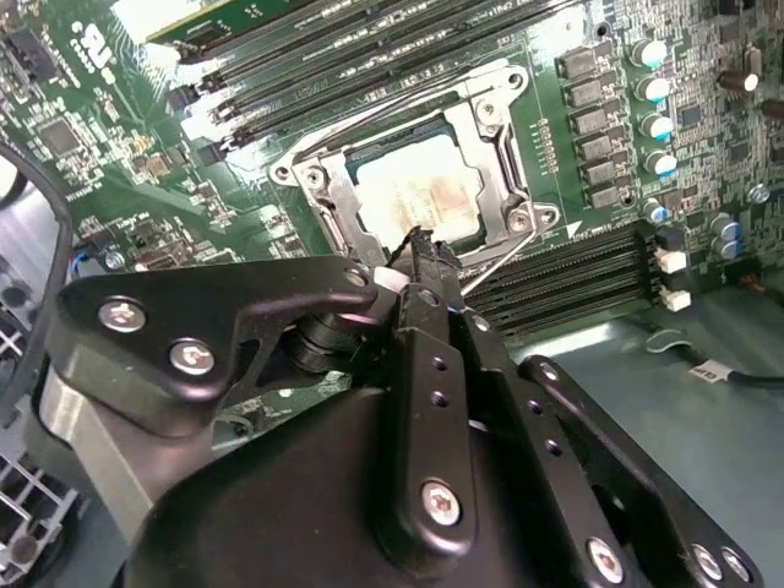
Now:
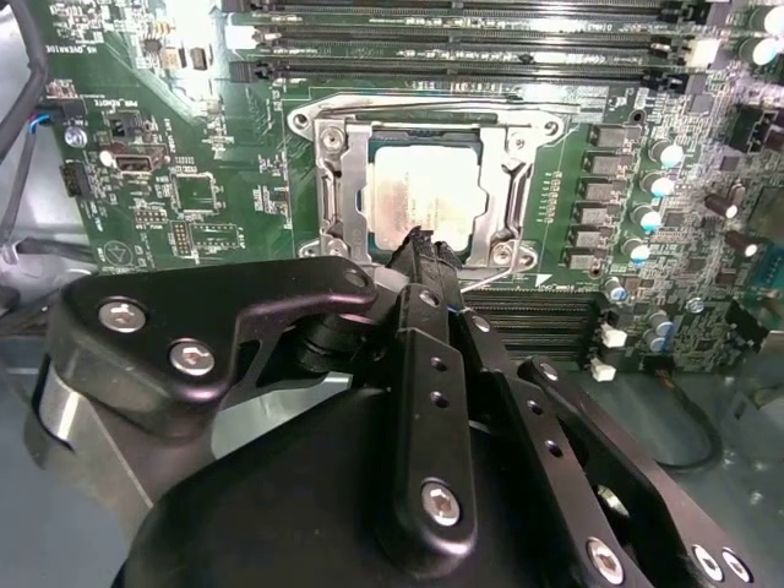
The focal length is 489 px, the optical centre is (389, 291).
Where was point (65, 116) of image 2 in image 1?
[98, 248]
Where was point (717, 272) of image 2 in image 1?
[769, 150]
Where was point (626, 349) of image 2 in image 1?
[698, 267]
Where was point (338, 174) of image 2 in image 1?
[333, 206]
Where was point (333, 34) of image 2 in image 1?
[277, 86]
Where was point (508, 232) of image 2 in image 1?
[516, 196]
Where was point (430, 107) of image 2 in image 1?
[389, 111]
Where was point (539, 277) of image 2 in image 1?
[569, 228]
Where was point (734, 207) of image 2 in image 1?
[752, 76]
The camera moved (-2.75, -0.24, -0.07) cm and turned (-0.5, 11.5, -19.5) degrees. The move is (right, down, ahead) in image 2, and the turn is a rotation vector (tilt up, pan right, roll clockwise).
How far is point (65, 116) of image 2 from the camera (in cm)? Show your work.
In image 1: (98, 248)
Lens distortion: small
With the camera's turn undone = (98, 248) rotated by (0.5, -11.5, 19.5) degrees = (-15, 109)
Disparity in x = -15 - 65 = -80 px
Pixels from centre = -15 - 389 = -404 px
Depth = (focal length × move right - pixels from centre × move ahead) / disparity = (489 × (-2.75) - (-404) × (-0.07)) / (-80) = (-1344.75 - 28.28) / (-80) = -1373.03 / (-80) = 17.2 cm
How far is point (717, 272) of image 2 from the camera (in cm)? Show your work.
In image 1: (769, 150)
Lens distortion: small
With the camera's turn undone = (769, 150) rotated by (0.5, -11.5, 19.5) degrees = (654, 267)
Disparity in x = 654 - 717 = -63 px
Pixels from centre = 654 - 389 = 265 px
Depth = (focal length × move right - pixels from centre × move ahead) / disparity = (489 × (-2.75) - 265 × (-0.07)) / (-63) = (-1344.75 - (-18.55)) / (-63) = -1326.2 / (-63) = 21.1 cm
